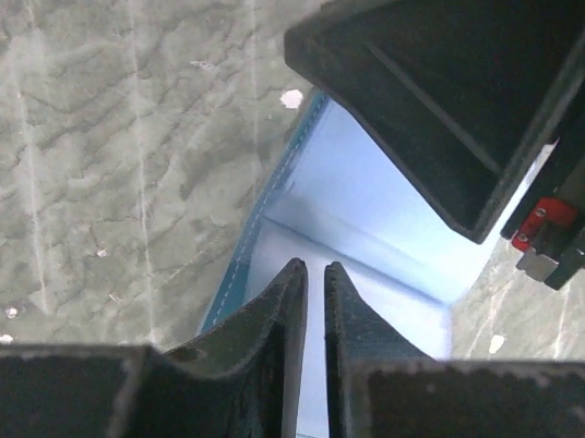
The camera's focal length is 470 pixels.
nearer the camera? the spot at (x=573, y=219) or the spot at (x=129, y=339)
Answer:
Looks like the spot at (x=573, y=219).
Which of the spot at (x=395, y=252) and the spot at (x=297, y=69) is the camera farther from?
Answer:
The spot at (x=395, y=252), by depth.
What's farther from the viewpoint: the spot at (x=262, y=265) or the spot at (x=36, y=128)?
Answer:
The spot at (x=262, y=265) is further.
